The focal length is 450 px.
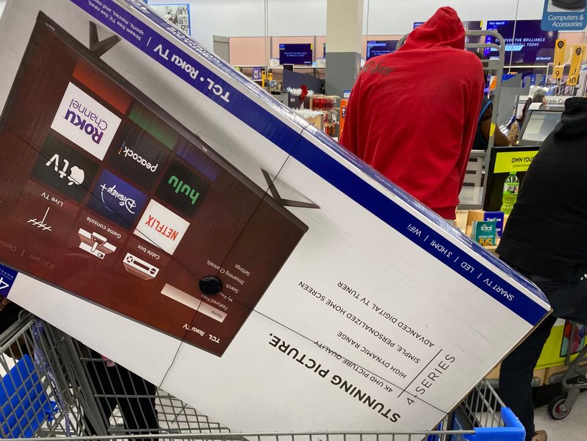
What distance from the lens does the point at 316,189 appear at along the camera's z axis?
72 centimetres

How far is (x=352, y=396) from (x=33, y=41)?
0.79 meters

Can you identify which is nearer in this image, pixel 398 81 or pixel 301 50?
pixel 398 81

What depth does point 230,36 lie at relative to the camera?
40.6ft

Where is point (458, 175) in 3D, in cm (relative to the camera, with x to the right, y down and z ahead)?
(50, -14, 138)

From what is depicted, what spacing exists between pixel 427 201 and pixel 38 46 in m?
0.98

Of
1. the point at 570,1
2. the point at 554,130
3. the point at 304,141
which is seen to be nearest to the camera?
the point at 304,141

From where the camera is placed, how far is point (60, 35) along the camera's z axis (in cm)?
68

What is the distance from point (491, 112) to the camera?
2.80 meters

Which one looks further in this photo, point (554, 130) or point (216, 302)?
point (554, 130)

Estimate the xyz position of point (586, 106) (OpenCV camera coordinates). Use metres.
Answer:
(1.12, -0.44, 1.73)

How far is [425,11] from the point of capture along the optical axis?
11344 mm

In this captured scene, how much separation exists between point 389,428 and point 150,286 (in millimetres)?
517

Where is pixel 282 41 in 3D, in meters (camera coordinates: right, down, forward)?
(-0.29, -4.83, 12.18)

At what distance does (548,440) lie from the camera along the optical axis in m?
2.11

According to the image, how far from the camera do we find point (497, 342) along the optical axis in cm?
77

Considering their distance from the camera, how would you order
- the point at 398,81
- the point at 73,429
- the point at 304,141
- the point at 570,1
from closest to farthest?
1. the point at 304,141
2. the point at 73,429
3. the point at 398,81
4. the point at 570,1

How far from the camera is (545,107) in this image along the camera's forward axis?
4.33 metres

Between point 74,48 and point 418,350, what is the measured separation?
741 mm

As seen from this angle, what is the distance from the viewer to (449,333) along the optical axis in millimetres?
770

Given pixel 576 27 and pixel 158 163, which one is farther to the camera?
pixel 576 27

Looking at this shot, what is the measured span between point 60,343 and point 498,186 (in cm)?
231

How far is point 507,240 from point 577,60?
231 inches
